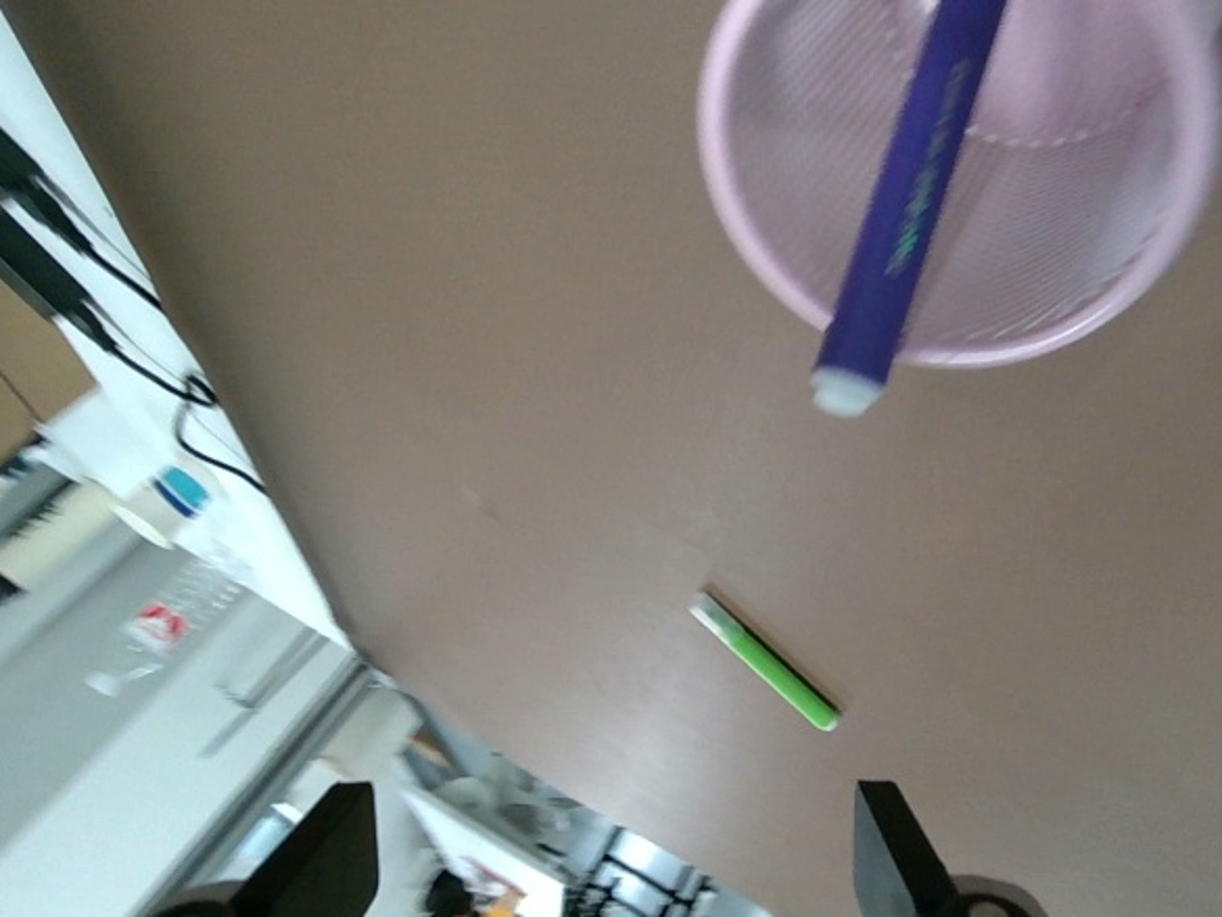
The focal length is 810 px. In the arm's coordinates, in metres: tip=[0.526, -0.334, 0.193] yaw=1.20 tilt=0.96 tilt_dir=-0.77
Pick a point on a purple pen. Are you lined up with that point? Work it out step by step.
Purple pen: pixel (913, 191)
Going straight down, the gripper lands at: (919, 257)
Gap right in the picture ≈ 0.008 m
Gap up in the picture ≈ 0.081 m
Picture right, in the arm's axes = (cos(yaw), sin(yaw)) = (cos(1.20), sin(1.20)) = (0.362, 0.932)
Picture up, in the arm's axes = (-sin(yaw), cos(yaw)) = (-0.932, 0.362)
Move = gap right * picture right + gap up * picture up = 0.008 * (0.362, 0.932) + 0.081 * (-0.932, 0.362) = (-0.073, 0.037) m
Goal = tip + move = (0.526, -0.334) + (-0.073, 0.037) = (0.453, -0.297) m
Distance to move = sqrt((-0.073)^2 + 0.037^2) = 0.082 m
Lined up (within 0.02 m)? 0.082 >= 0.02, so no
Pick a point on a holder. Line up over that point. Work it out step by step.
Holder: pixel (1133, 255)
Going straight down, the gripper lands at: (919, 257)
Gap right in the picture ≈ 0.050 m
Gap up in the picture ≈ 0.065 m
Picture right, in the arm's axes = (cos(yaw), sin(yaw)) = (cos(1.20), sin(1.20)) = (0.362, 0.932)
Picture up, in the arm's axes = (-sin(yaw), cos(yaw)) = (-0.932, 0.362)
Move = gap right * picture right + gap up * picture up = 0.050 * (0.362, 0.932) + 0.065 * (-0.932, 0.362) = (-0.042, 0.070) m
Goal = tip + move = (0.526, -0.334) + (-0.042, 0.070) = (0.484, -0.264) m
Distance to move = sqrt((-0.042)^2 + 0.070^2) = 0.082 m
Lined up to begin with (within 0.02 m)? 0.082 >= 0.02, so no
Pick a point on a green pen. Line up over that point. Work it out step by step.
Green pen: pixel (771, 665)
Going straight down, the gripper lands at: (919, 257)
Gap right in the picture ≈ -0.017 m
Gap up in the picture ≈ -0.316 m
Picture right, in the arm's axes = (cos(yaw), sin(yaw)) = (cos(1.20), sin(1.20)) = (0.362, 0.932)
Picture up, in the arm's axes = (-sin(yaw), cos(yaw)) = (-0.932, 0.362)
Move = gap right * picture right + gap up * picture up = -0.017 * (0.362, 0.932) + (-0.316) * (-0.932, 0.362) = (0.288, -0.130) m
Goal = tip + move = (0.526, -0.334) + (0.288, -0.130) = (0.814, -0.464) m
Distance to move = sqrt(0.288^2 + (-0.130)^2) = 0.316 m
Lined up to begin with (within 0.02 m)? 0.316 >= 0.02, so no
